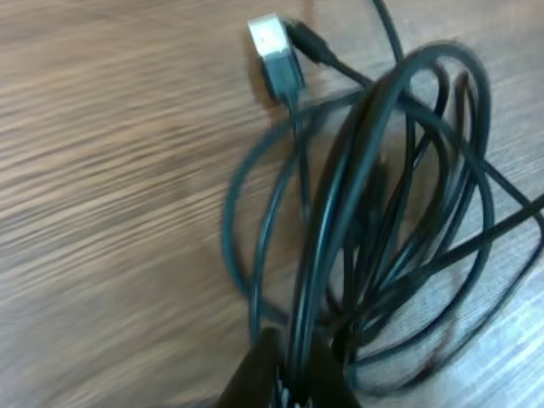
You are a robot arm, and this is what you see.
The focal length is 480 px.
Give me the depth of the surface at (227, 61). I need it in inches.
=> 7.2
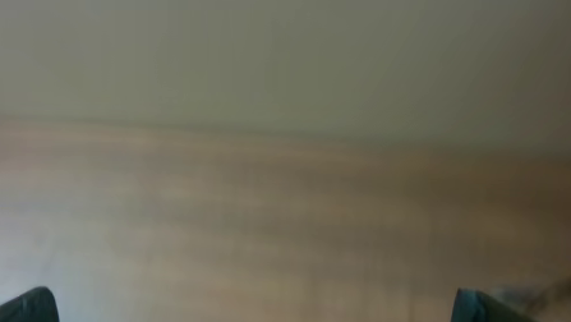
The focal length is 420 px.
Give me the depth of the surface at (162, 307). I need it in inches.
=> 17.9
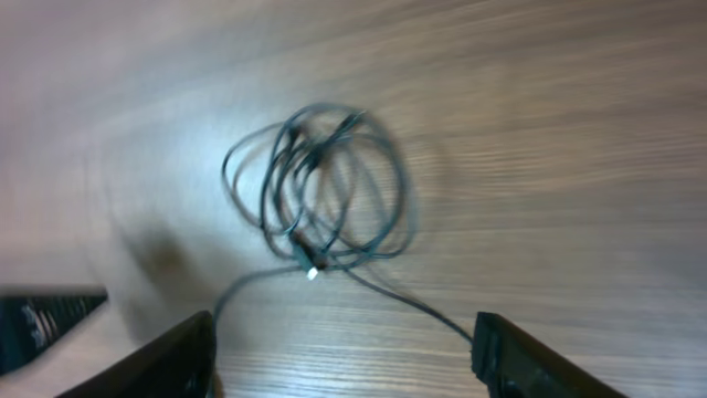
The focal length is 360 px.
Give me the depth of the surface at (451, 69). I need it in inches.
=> 11.0
